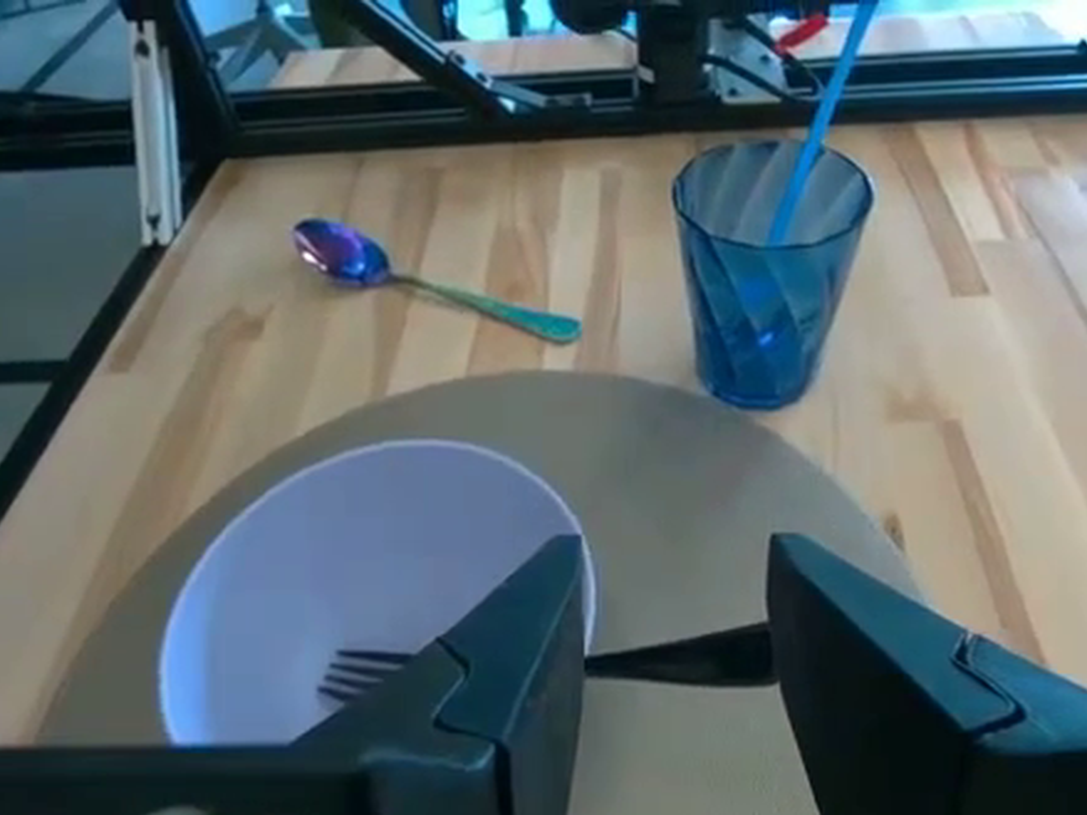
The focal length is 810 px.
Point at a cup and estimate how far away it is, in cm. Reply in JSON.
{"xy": [766, 286], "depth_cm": 35.5}
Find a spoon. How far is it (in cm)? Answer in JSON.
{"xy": [337, 248], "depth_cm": 50.8}
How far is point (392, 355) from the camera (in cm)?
47.2
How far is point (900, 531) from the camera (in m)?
0.372
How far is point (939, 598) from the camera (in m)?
0.348
